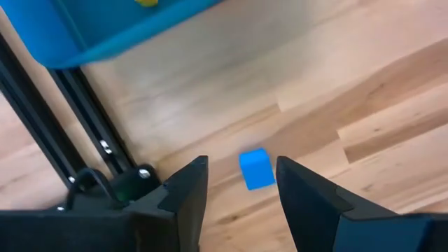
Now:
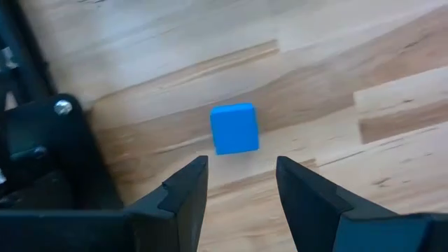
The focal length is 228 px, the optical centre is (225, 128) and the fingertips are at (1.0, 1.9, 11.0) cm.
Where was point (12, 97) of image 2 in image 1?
[110, 172]
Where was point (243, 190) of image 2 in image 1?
[265, 207]
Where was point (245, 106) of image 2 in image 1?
[261, 151]
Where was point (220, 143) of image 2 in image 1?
[248, 180]
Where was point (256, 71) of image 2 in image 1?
[267, 126]
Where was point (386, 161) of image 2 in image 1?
[368, 173]
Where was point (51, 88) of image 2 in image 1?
[130, 160]
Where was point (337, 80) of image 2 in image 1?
[323, 124]
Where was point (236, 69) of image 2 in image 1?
[253, 126]
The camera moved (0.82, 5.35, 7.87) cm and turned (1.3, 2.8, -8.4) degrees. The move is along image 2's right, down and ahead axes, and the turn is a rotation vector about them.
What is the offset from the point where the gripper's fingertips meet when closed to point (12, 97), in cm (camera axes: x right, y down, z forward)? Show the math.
Match in image 1: (110, 172)
Lens distortion: small
Without the rotation = (110, 172) rotated by (-1.3, -2.8, 8.4) degrees = (89, 160)
Parallax in x = 89 - 12 = 77 px
Pixels from centre = 89 - 225 = -136 px
Depth = (focal length * move right - pixels from centre * move ahead) / parallax = (228 * 0.82 - (-136) * 7.87) / 77 = (186.96 - (-1070.32)) / 77 = 1257.28 / 77 = 16.3 cm
Right of the camera ≈ -15.4 cm
Down from the camera ≈ -2.2 cm
From the fingertips = (right, down, depth) - fingertips = (-15.4, -2.2, 16.3) - (1.0, 1.9, 11.0) = (-16.4, -4.1, 5.3) cm
Would closing now pinch that exact spot? no
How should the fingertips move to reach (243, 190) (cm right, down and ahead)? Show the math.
Match in image 1: (265, 207)
Lens distortion: small
Without the rotation = (265, 207) rotated by (-1.3, -2.8, 8.4) degrees = (242, 217)
Parallax in y = 217 - 190 = 27 px
Pixels from centre = 217 - 128 = 89 px
Depth = (focal length * move down - pixels from centre * move ahead) / parallax = (228 * 5.35 - 89 * 7.87) / 27 = (1219.8 - 700.43) / 27 = 519.37 / 27 = 19.2 cm
Right of the camera = (x - centre x) * depth / focal length = (243 - 225) * 19.2 / 228 = 1.5 cm
Down from the camera = (y - centre y) * depth / focal length = (190 - 128) * 19.2 / 228 = 5.2 cm
From the fingertips = (right, down, depth) - fingertips = (1.5, 5.2, 19.2) - (1.0, 1.9, 11.0) = (0.5, 3.3, 8.2) cm
Would closing now pinch that exact spot? no
